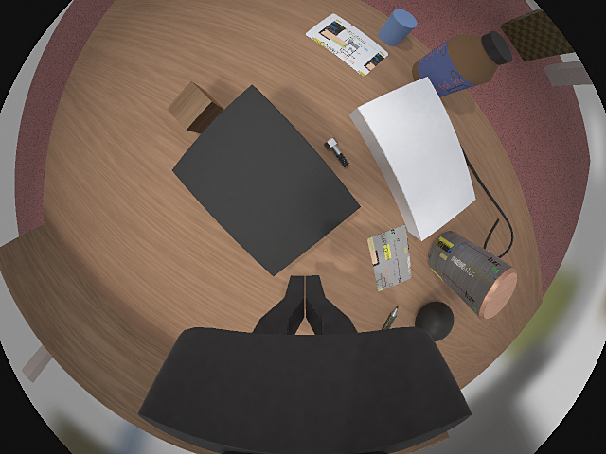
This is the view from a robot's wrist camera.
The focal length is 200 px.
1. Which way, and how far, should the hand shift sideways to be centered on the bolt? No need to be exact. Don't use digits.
right three centimetres
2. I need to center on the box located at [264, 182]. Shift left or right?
left
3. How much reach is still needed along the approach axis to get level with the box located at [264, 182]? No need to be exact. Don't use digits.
five centimetres
